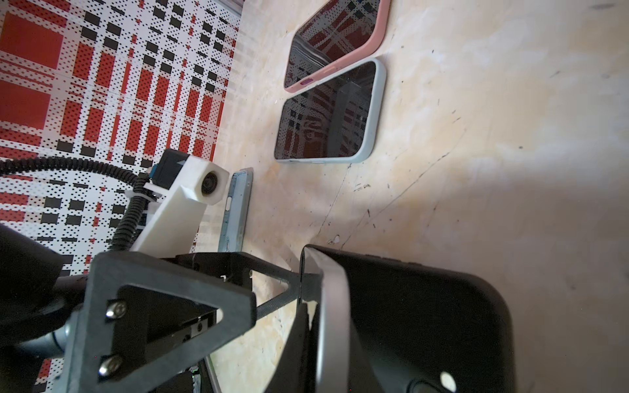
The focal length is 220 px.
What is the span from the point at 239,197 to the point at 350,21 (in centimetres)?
25.6

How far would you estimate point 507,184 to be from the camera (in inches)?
3.89

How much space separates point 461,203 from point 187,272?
0.143m

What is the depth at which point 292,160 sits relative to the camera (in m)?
0.235

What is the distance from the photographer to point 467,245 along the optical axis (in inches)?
4.23

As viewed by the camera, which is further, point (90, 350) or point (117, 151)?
point (117, 151)

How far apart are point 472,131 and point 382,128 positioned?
5.8cm

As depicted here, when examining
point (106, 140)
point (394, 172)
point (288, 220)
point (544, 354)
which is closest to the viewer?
point (544, 354)

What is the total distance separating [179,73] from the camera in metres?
0.562

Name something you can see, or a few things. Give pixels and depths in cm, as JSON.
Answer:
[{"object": "pale grey case", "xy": [330, 112], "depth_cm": 19.2}, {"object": "pink case", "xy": [340, 44], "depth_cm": 19.7}, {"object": "light blue case", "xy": [237, 210], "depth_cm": 33.8}]

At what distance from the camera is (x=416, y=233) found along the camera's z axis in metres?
0.128

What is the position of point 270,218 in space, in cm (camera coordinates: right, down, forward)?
(-5.8, 3.1, 27.0)

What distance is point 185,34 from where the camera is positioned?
0.562m

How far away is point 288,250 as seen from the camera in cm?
22.8

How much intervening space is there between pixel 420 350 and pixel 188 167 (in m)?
0.185

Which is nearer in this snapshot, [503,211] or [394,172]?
[503,211]

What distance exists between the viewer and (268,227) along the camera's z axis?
0.272 m

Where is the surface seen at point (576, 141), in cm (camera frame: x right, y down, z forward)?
(9.9, -1.8, 8.4)
